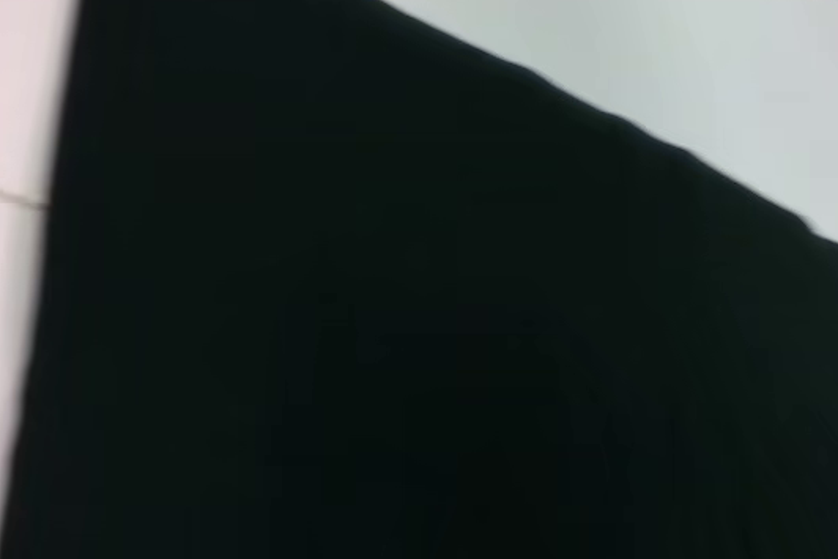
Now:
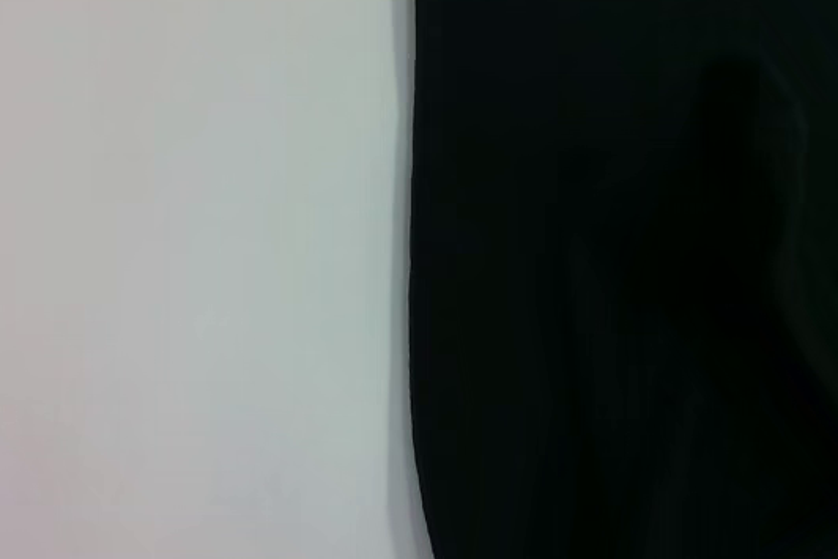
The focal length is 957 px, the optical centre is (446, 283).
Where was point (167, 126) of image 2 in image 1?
out of view
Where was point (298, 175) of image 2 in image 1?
out of view
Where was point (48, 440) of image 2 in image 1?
out of view
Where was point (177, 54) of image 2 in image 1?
out of view
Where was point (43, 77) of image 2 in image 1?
out of view
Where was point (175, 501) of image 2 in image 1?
out of view
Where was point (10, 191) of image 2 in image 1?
out of view
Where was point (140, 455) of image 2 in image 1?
out of view
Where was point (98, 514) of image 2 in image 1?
out of view
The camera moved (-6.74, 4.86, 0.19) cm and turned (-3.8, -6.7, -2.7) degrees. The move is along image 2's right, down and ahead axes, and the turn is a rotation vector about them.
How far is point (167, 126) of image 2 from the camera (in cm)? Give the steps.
Same point in image 1: out of view, so can't triangulate
Depth ≈ 21.2 cm
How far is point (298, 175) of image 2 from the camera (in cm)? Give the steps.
Same point in image 1: out of view, so can't triangulate
Depth ≈ 22.6 cm
